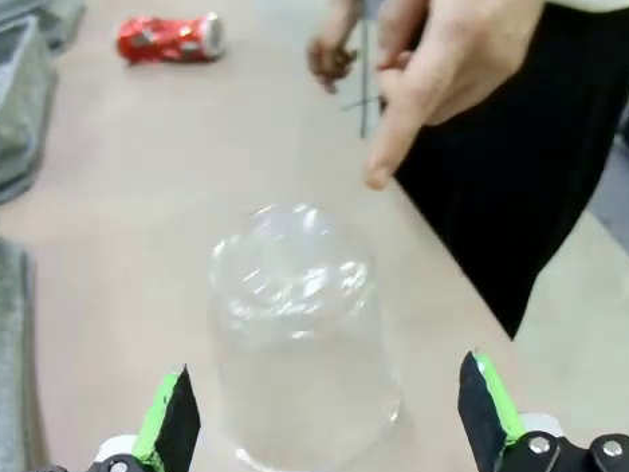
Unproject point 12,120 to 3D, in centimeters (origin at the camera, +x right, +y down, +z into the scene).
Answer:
(-26.6, -10.4, 37.0)

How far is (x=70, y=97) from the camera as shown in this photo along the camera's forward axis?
0.509 metres

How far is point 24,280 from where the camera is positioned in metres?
0.301

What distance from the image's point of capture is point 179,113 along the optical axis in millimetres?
452

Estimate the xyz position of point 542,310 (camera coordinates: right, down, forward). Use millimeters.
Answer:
(627, 202, 1246)

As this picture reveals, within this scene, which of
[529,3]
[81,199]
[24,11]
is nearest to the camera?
[529,3]

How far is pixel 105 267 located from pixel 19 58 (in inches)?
10.52

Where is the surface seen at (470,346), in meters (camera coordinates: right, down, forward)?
(0.086, 0.061, 0.258)

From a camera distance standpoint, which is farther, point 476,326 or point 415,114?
point 476,326

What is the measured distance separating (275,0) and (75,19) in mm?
2509

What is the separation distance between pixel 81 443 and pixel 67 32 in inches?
24.95

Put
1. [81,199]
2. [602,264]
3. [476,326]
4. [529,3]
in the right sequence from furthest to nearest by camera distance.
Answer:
[602,264]
[81,199]
[476,326]
[529,3]

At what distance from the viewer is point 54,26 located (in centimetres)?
59.1

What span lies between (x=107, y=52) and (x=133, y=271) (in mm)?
421

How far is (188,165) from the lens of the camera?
1.278 ft

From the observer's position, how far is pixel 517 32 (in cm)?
21.6

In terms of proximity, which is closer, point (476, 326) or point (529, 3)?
point (529, 3)

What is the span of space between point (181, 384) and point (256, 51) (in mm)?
483

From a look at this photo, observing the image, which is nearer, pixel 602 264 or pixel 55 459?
pixel 55 459

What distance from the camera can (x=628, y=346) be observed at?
113.6cm

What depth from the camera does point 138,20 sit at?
0.526 m

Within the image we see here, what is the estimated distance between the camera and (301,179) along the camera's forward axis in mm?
368

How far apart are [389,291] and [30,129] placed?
361mm
